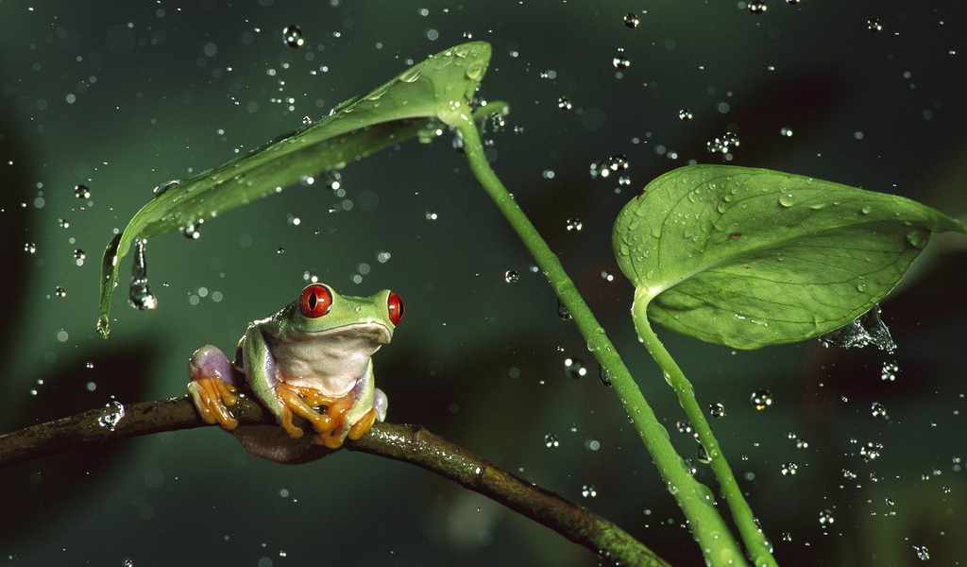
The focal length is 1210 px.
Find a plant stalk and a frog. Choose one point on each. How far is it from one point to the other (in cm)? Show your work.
Plant stalk: at (705, 437), depth ≈ 22.2 cm
Frog: at (302, 371), depth ≈ 27.9 cm
Offset in the image plane ≈ 8.3 cm
Depth offset = 27.9 - 22.2 = 5.7 cm
Total distance = sqrt(offset in the image plane^2 + depth offset^2) = sqrt(8.3^2 + 5.7^2) = 10.1 cm
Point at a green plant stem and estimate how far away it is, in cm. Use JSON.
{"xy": [613, 368], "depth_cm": 22.3}
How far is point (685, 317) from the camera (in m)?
0.242
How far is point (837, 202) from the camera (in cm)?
21.1
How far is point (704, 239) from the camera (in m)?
0.223
